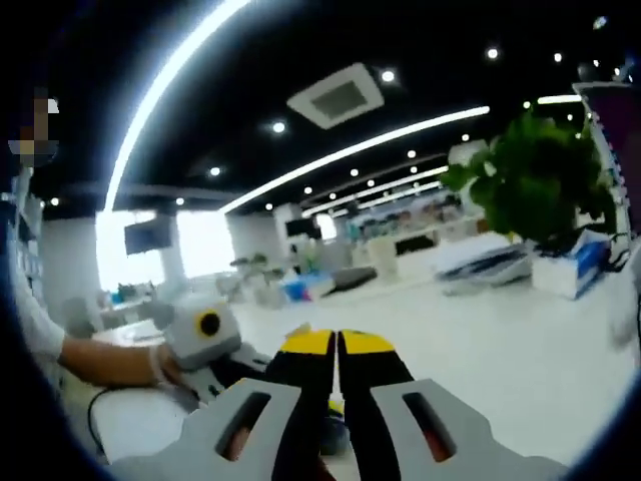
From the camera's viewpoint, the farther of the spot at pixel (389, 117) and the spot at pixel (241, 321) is the spot at pixel (389, 117).
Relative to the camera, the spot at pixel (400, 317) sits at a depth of 33.1 centimeters.
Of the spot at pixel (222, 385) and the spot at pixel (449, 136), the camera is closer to the spot at pixel (222, 385).
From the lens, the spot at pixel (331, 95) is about 223.1 centimeters away.
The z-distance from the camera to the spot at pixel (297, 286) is 61.4 centimeters.
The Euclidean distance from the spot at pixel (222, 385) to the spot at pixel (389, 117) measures 407.4 centimeters.
